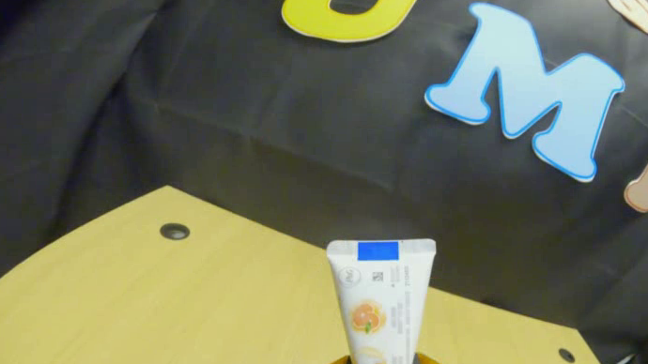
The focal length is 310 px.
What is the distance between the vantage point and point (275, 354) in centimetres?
33.3

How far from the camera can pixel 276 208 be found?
2.079 feet

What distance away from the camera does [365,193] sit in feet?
1.915

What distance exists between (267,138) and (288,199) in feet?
0.490

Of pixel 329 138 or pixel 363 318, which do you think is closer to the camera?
pixel 363 318

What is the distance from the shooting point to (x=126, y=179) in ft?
2.343

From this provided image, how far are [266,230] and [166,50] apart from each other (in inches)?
22.66

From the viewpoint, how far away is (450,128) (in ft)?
1.703

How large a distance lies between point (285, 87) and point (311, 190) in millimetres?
241

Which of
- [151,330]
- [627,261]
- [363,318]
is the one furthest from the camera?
[627,261]

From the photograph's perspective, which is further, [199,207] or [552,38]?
[199,207]

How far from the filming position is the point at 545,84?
1.431 feet

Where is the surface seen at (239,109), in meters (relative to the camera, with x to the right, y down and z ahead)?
(-0.178, -0.175, 0.597)

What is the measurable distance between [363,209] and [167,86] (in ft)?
1.889

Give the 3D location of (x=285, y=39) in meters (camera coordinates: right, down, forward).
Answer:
(-0.092, -0.332, 0.552)

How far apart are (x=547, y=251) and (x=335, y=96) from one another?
0.592 metres

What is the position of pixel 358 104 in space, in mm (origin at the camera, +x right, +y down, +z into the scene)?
(58, -166, 544)

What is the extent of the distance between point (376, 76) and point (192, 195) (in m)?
0.498

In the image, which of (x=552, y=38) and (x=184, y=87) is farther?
(x=184, y=87)

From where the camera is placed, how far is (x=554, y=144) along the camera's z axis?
46.2 centimetres

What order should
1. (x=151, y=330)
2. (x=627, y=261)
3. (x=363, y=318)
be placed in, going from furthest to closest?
(x=627, y=261)
(x=151, y=330)
(x=363, y=318)

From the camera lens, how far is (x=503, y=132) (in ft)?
1.612

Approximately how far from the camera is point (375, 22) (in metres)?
0.498
